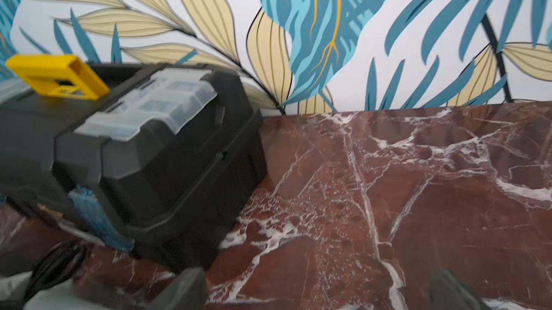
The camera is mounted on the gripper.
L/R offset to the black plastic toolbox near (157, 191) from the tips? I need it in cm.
14.9 centimetres to the left
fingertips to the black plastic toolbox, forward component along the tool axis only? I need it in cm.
14.4 centimetres
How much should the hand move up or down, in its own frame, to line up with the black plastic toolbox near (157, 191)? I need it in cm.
8.1 centimetres down
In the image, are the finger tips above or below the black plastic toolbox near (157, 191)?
below
